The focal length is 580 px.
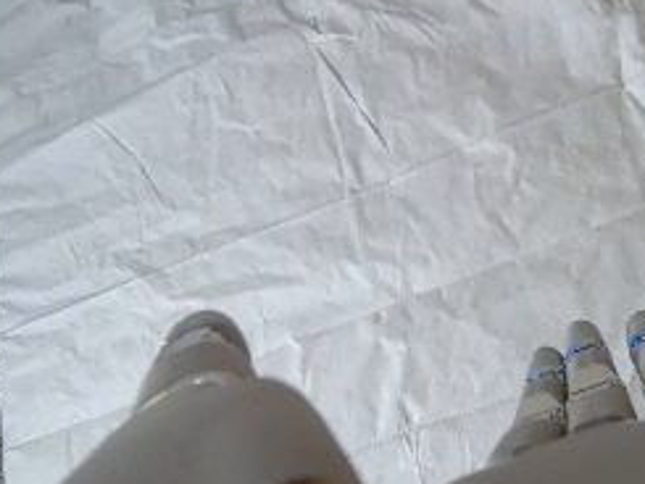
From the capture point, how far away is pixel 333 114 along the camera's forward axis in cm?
65.9

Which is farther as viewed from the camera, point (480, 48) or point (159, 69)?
point (159, 69)

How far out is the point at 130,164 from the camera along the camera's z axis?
775mm

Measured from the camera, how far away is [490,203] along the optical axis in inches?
22.02

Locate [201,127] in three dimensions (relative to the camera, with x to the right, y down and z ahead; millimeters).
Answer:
(-127, -118, 736)

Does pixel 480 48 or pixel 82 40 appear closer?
pixel 480 48

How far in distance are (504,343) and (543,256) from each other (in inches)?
3.38

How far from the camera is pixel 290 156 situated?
26.54 inches

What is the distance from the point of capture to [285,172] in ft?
2.210

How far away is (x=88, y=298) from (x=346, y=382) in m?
0.337

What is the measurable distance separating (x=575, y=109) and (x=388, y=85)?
20.0 cm

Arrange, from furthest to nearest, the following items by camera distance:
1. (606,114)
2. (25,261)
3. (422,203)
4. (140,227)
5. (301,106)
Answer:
(25,261), (140,227), (301,106), (422,203), (606,114)

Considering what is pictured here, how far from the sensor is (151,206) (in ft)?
2.459

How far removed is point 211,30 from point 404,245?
0.345 m

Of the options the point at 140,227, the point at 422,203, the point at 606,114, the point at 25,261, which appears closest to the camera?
the point at 606,114

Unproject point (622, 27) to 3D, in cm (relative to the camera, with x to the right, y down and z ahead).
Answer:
(28.8, -19.3, 52.3)

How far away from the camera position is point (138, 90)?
789 mm

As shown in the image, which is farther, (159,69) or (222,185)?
(159,69)

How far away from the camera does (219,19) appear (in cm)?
75.3

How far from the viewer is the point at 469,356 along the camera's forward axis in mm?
542

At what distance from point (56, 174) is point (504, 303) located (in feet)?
1.883

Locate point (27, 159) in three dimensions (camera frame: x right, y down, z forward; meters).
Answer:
(-0.345, -0.090, 0.852)

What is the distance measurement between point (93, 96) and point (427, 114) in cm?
43.3
